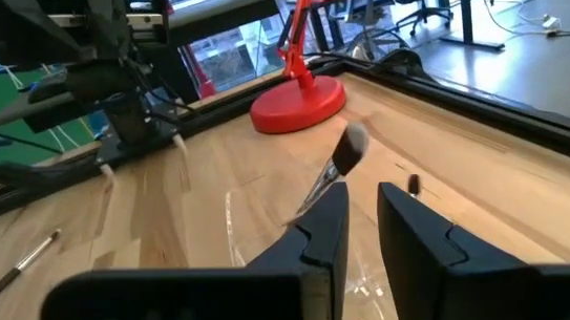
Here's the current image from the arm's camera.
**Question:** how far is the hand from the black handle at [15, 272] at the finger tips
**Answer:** 16.3 inches away.

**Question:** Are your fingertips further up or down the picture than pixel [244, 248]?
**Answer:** The fingertips are further up in the picture.

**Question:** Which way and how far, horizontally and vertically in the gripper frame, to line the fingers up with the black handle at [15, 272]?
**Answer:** Shift 12.9 inches left and 7.4 inches down.

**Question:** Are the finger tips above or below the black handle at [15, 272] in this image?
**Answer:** In the image, the finger tips are above the black handle at [15, 272].

